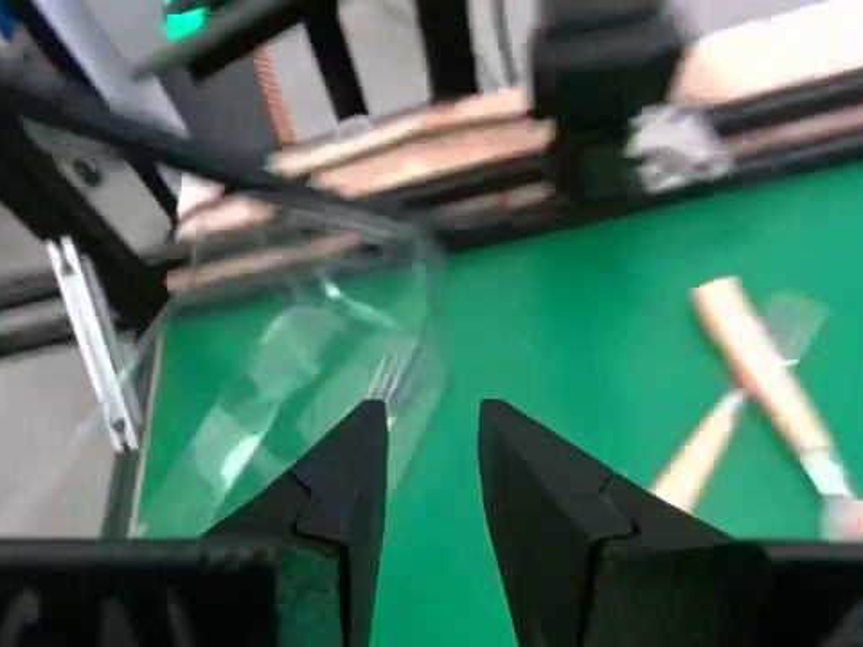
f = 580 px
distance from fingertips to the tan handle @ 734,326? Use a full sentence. Measured at the fingertips, my distance to the tan handle @ 734,326 is 0.316 metres.
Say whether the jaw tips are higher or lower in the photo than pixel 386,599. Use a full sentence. The jaw tips are higher in the photo.
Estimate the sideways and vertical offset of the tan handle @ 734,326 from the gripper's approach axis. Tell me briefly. It's 0.208 metres to the right and 0.066 metres down.
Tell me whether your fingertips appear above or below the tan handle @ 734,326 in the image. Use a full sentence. The fingertips appear below the tan handle @ 734,326 in the image.
